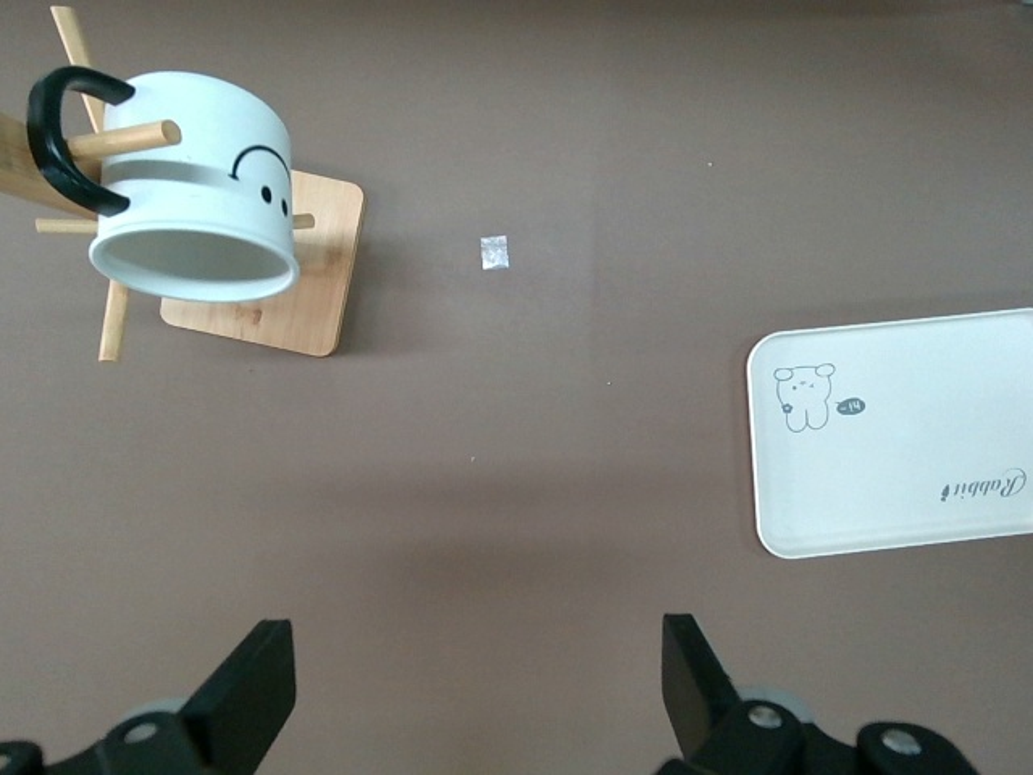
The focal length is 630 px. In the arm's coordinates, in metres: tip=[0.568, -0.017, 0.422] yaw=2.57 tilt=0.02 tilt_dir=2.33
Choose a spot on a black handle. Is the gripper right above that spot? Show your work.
Black handle: at (52, 154)
Where the gripper would land: (503, 419)
Error right in the image: about -0.176 m
Error up in the image: about 0.155 m
Image right, in the arm's axes = (cos(yaw), sin(yaw)) = (cos(2.57), sin(2.57)) = (-0.841, 0.541)
Image up, in the arm's axes = (-sin(yaw), cos(yaw)) = (-0.541, -0.841)
Move = error right * image right + error up * image up = -0.176 * (-0.841, 0.541) + 0.155 * (-0.541, -0.841) = (0.064, -0.226) m
New position = tip + move = (0.568, -0.017) + (0.064, -0.226) = (0.632, -0.243) m
Length of the move = sqrt(0.064^2 + (-0.226)^2) = 0.235 m
Lined up (within 0.02 m)? 0.235 >= 0.02, so no
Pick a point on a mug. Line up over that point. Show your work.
Mug: at (196, 218)
Where the gripper would land: (503, 419)
Error right in the image: about -0.130 m
Error up in the image: about 0.133 m
Image right, in the arm's axes = (cos(yaw), sin(yaw)) = (cos(2.57), sin(2.57)) = (-0.841, 0.541)
Image up, in the arm's axes = (-sin(yaw), cos(yaw)) = (-0.541, -0.841)
Move = error right * image right + error up * image up = -0.130 * (-0.841, 0.541) + 0.133 * (-0.541, -0.841) = (0.037, -0.182) m
New position = tip + move = (0.568, -0.017) + (0.037, -0.182) = (0.605, -0.199) m
Length of the move = sqrt(0.037^2 + (-0.182)^2) = 0.186 m
Lined up before the move (within 0.02 m)? 0.186 >= 0.02, so no
